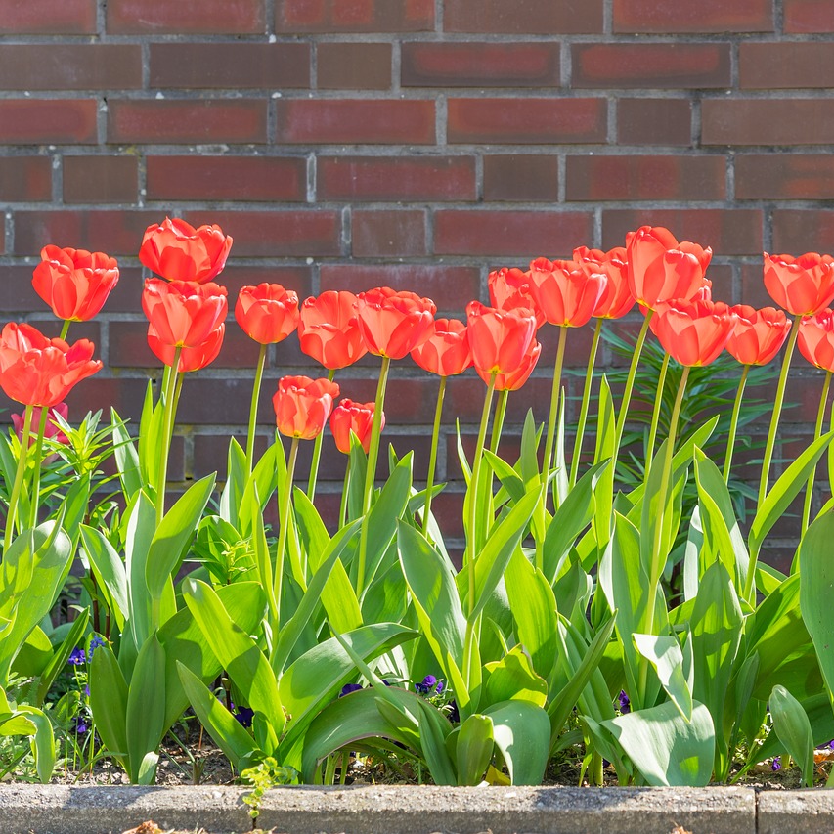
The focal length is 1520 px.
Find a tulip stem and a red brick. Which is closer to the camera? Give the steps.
Tulip stem: pixel (814, 440), depth ≈ 164.0 cm
Red brick: pixel (814, 177), depth ≈ 225.4 cm
Depths: 164.0 < 225.4
Answer: tulip stem
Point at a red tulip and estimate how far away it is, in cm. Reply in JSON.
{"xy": [184, 250], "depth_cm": 155.7}
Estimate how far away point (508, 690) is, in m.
1.517
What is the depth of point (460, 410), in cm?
228.6
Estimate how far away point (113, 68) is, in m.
2.235
